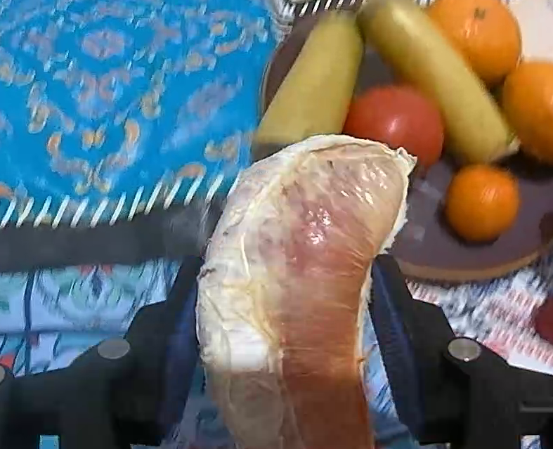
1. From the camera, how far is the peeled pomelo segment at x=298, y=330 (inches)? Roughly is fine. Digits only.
4
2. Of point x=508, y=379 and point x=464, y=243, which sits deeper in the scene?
point x=464, y=243
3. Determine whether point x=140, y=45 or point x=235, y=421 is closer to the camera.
point x=235, y=421
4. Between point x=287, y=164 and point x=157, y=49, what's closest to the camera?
point x=287, y=164
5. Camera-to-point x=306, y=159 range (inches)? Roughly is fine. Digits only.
5
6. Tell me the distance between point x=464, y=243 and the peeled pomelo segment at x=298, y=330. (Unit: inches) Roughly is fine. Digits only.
5
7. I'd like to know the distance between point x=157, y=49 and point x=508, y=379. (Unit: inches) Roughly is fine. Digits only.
10
